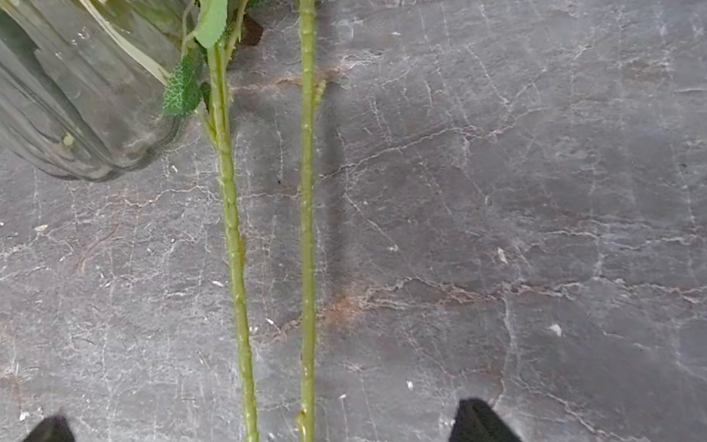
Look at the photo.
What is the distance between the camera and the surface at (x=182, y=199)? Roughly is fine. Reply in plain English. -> The camera is 0.23 m from the surface at (x=182, y=199).
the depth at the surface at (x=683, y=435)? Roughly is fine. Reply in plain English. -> 0.20 m.
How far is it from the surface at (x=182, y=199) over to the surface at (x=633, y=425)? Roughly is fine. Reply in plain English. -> About 0.19 m apart.
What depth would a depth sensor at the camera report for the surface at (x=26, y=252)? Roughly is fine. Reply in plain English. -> 0.23 m from the camera.
